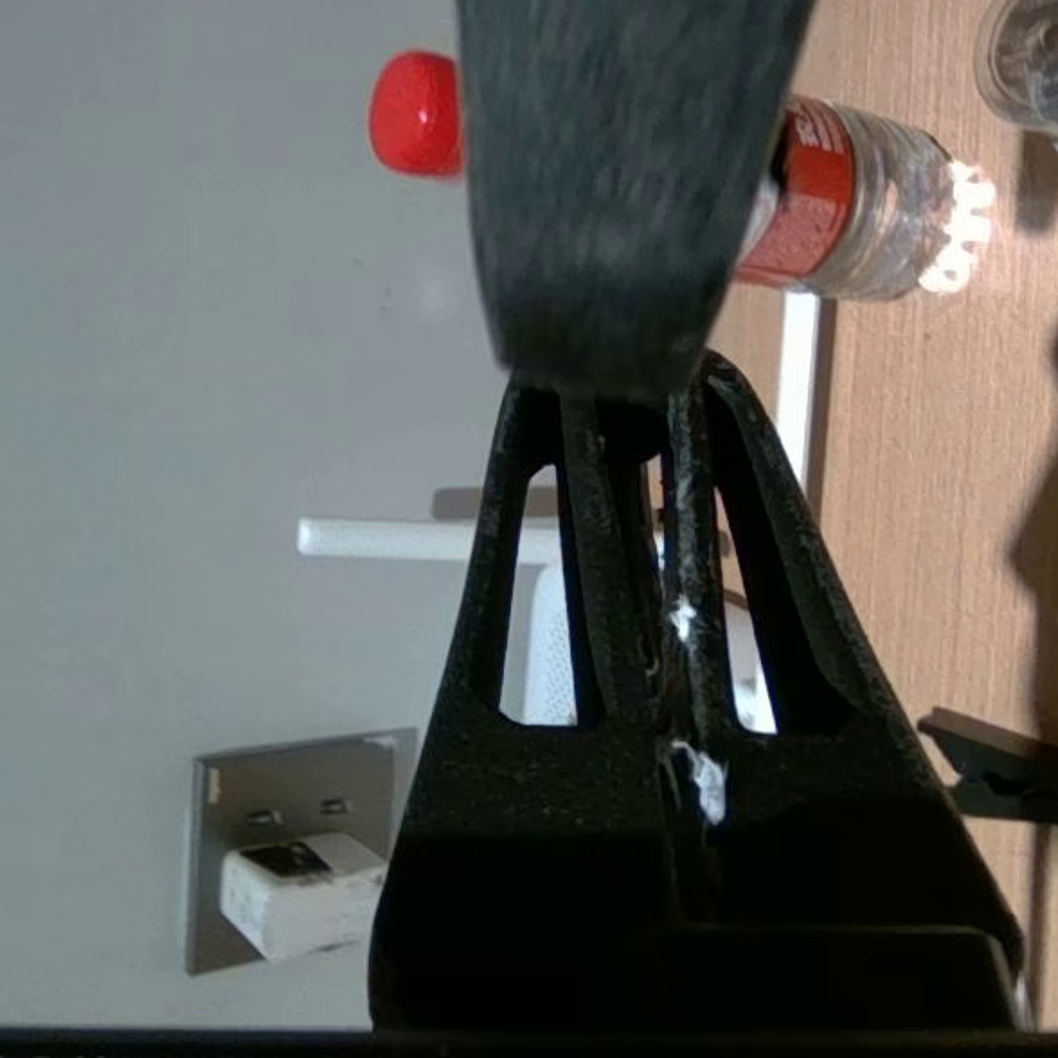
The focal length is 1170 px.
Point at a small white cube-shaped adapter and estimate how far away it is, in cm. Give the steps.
Pixel: (301, 884)
Opposite edges: (294, 840), (314, 950)
Apparent size = √((314 - 294)² + (950 - 840)²) = 112 px
Real size ≈ 4.4 cm
Distance from the camera = focal length · real size / apparent size = 1170 · 4.4 / 112 = 46.0 cm
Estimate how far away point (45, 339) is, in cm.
44.5
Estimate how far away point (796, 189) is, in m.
0.37
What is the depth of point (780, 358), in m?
0.53
